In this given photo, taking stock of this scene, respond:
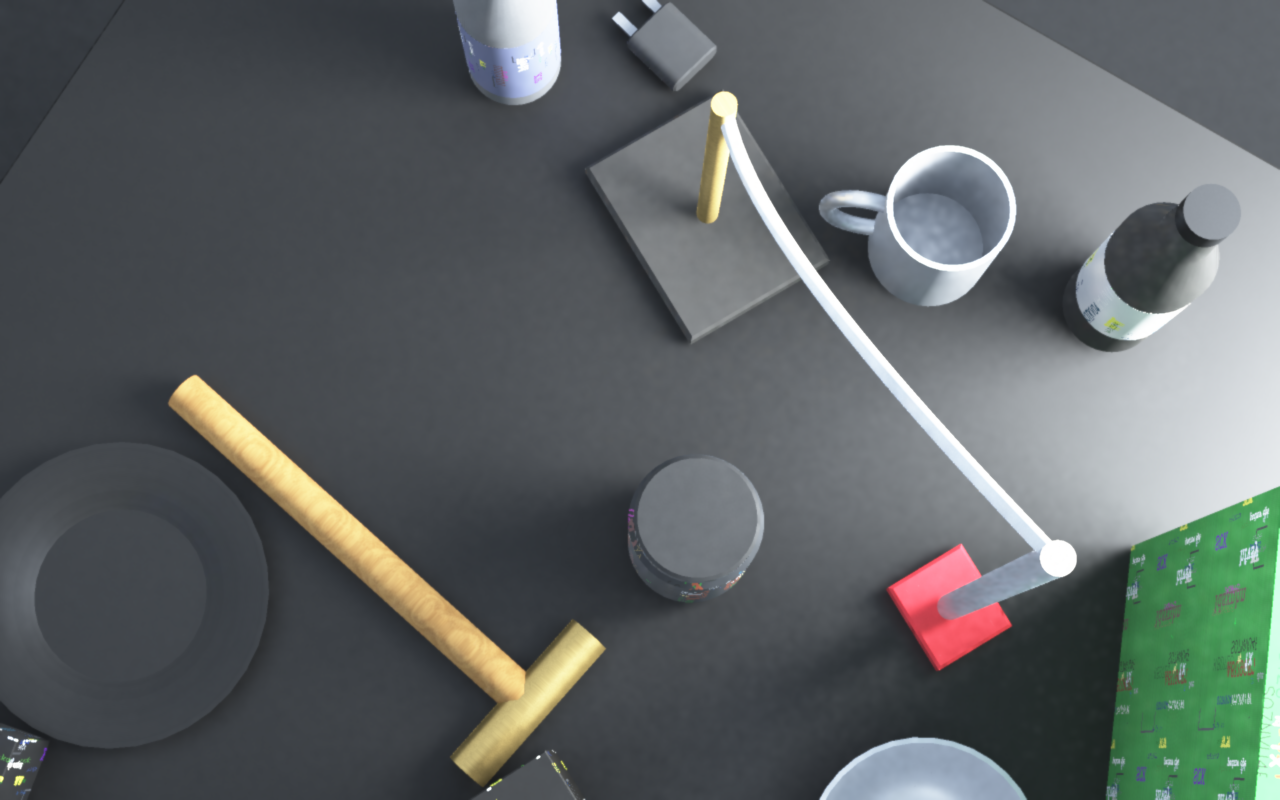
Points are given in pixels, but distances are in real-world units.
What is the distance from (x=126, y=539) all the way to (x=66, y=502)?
0.04 meters

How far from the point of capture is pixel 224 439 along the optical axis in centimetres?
127.2

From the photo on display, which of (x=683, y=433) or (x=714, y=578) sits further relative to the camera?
(x=683, y=433)

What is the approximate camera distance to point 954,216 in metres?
1.32

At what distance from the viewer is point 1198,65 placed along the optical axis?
202.4 centimetres

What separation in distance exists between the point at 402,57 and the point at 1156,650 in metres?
0.59

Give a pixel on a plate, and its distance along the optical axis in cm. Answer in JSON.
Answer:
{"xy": [125, 594], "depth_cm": 127.6}

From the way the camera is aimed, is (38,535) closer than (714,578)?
No

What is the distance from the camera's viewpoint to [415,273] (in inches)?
51.77

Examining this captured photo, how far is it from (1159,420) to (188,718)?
2.041 ft

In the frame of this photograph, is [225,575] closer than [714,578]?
No

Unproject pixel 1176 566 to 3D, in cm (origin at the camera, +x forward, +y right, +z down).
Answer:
(117.2, 30.1, 9.3)

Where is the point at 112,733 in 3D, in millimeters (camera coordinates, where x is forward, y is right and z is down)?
(1251, -316, 200)

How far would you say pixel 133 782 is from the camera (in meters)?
1.26

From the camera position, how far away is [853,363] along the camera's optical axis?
130.8cm

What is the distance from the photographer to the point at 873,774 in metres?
1.24

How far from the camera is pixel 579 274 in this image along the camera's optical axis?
1.32 m

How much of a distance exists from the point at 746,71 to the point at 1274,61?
2.905 ft

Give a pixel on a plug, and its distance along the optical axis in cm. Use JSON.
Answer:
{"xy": [668, 44], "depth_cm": 132.2}
